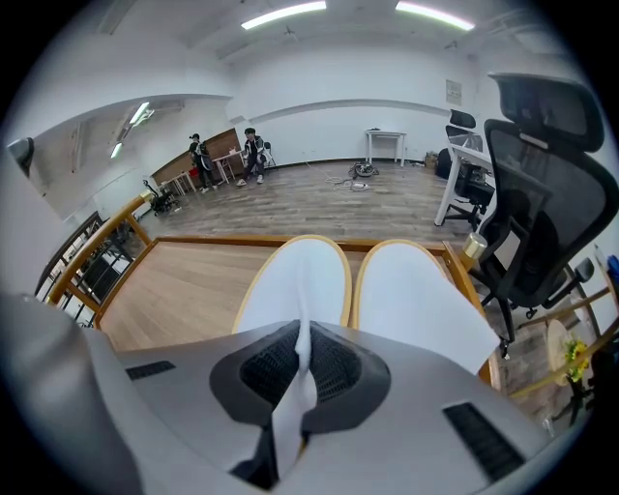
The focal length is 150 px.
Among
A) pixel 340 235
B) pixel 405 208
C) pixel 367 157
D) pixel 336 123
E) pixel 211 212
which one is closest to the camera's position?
pixel 340 235

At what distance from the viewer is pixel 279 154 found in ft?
11.529

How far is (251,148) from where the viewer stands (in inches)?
114.44

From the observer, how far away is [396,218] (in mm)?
1345

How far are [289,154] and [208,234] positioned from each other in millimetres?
3080

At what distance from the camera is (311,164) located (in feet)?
11.513

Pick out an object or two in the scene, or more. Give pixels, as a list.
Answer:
- outer slipper (422, 289)
- inner slipper (300, 271)

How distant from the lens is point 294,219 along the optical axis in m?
1.585

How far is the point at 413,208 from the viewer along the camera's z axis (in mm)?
1435

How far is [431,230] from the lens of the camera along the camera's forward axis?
44.68 inches

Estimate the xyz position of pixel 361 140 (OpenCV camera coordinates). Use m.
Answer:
(1.326, -2.660, 2.901)

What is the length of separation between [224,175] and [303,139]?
7.999ft

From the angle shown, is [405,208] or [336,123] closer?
[405,208]

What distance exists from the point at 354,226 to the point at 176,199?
19.705 ft

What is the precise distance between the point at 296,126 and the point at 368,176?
2.272 metres

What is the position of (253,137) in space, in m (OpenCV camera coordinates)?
(-1.186, -2.592, 2.741)

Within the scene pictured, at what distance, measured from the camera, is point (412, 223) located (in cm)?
124.7

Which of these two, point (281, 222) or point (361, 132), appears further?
point (361, 132)
